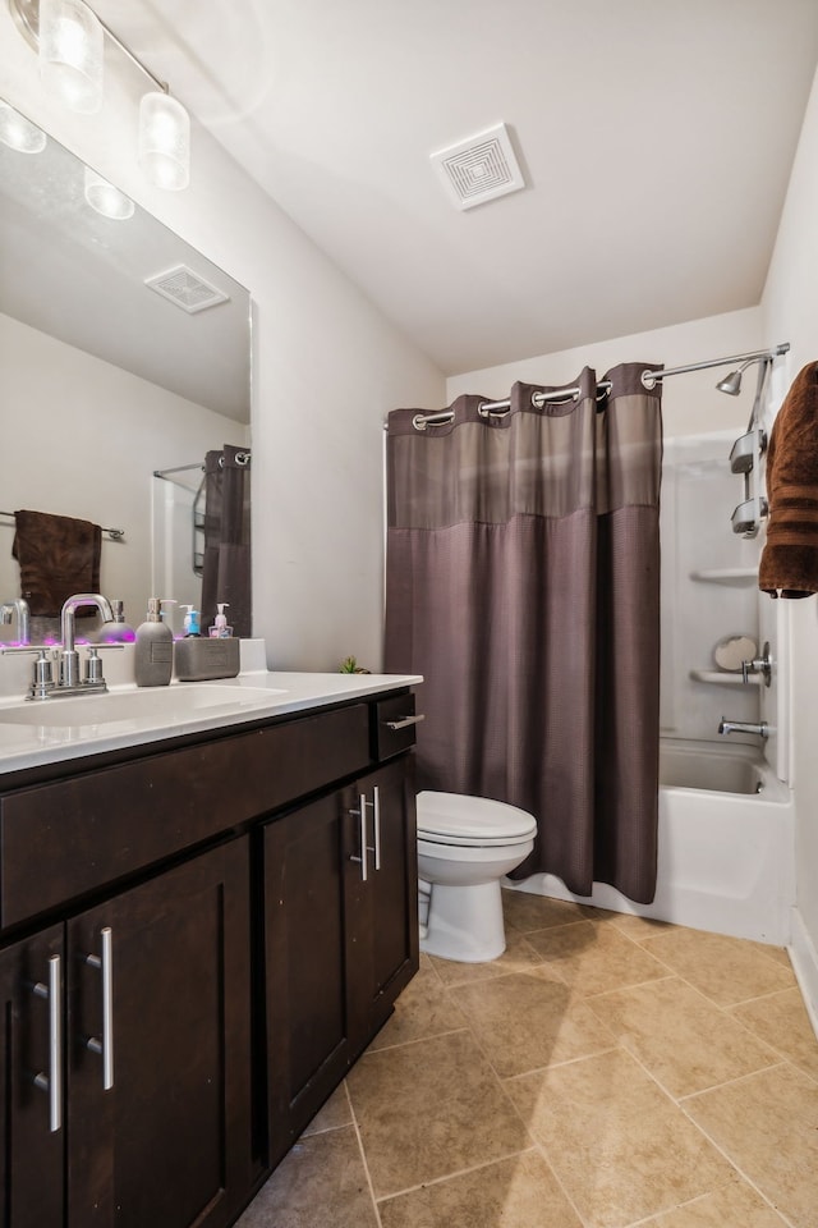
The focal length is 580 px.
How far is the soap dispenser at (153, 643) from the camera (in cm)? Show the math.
Edge pixels: (153, 598), (153, 687)
Physical size ≈ 20.1 cm
Size in the image = 687 - 598 = 89 px
Depth = focal length · physical size / size in the image = 580 · 20.1 / 89 = 131.0 cm
